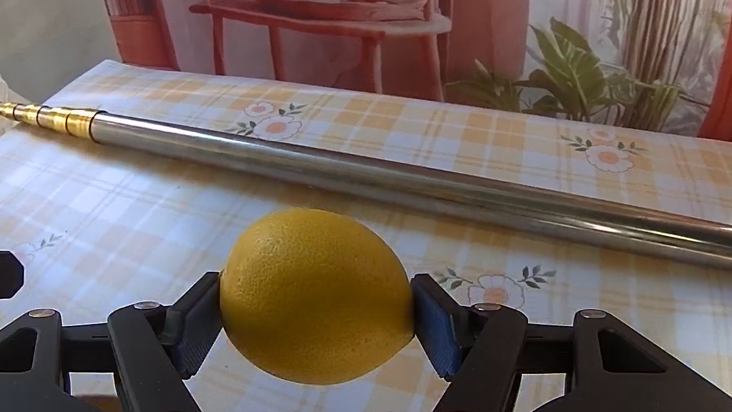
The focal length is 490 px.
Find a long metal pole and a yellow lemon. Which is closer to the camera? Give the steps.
Long metal pole: pixel (405, 181), depth ~ 29.4 cm
Yellow lemon: pixel (317, 293), depth ~ 11.4 cm
Compare the depths: 11.4 < 29.4
Answer: yellow lemon
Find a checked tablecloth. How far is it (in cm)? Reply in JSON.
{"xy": [146, 209], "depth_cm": 33.8}
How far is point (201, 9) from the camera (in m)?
0.856
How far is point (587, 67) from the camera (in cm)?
58.9
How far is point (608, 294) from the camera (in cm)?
23.2
